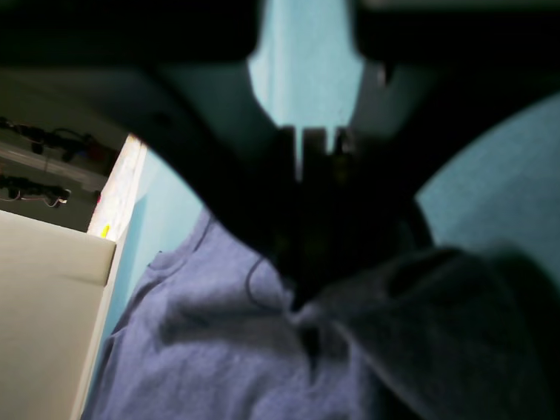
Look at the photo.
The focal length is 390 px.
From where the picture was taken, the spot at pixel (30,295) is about 26.8 inches away.
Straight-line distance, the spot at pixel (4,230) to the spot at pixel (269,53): 23.4 inches.
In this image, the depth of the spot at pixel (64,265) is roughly 29.1 inches.
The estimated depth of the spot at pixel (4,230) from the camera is 27.9 inches.
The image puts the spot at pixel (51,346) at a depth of 26.1 inches.
